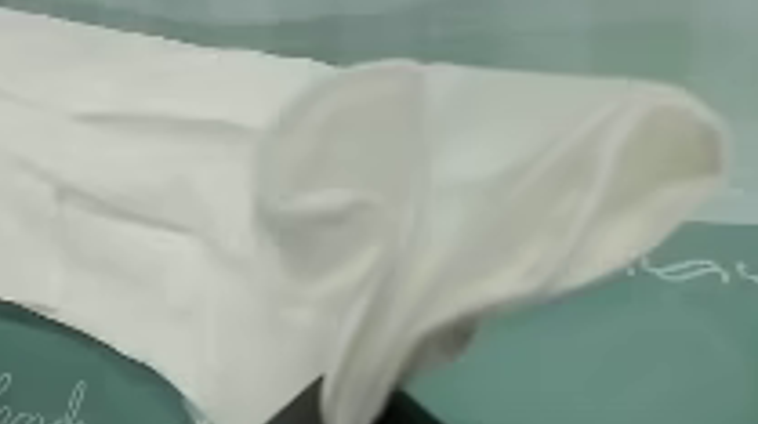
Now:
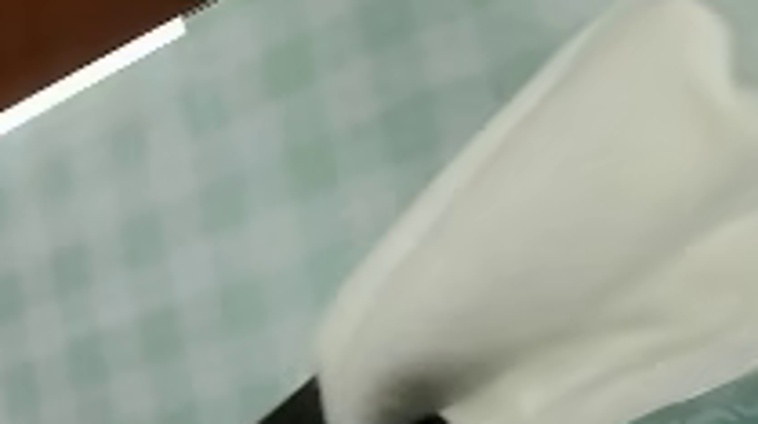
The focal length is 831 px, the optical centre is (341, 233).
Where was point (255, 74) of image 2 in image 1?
out of view
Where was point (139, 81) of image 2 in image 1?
out of view
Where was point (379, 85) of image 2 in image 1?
out of view
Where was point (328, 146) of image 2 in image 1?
out of view
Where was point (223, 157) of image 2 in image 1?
out of view
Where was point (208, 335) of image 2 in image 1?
out of view
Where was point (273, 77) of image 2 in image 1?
out of view
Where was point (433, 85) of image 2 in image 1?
out of view
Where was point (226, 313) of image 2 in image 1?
out of view
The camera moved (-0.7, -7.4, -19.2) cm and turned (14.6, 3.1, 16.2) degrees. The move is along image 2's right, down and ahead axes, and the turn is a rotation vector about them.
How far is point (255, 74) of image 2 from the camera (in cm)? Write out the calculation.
In image 1: out of view, so can't triangulate
Estimated depth ≈ 63.1 cm
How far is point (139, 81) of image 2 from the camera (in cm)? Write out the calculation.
In image 1: out of view, so can't triangulate
Estimated depth ≈ 68.1 cm
